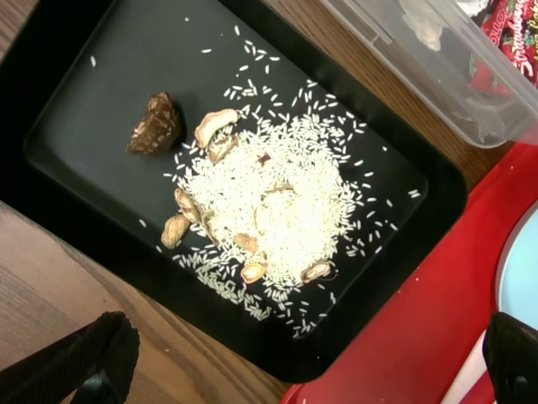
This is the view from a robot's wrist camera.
The black tray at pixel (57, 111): still ahead of the fingertips after they advance 27 cm in the direction they face?
Answer:
no
Determine the lateral and vertical displacement of the end effector required to align it with the black tray in the gripper's own frame.
Answer:
left by 17.1 cm, then up by 2.1 cm
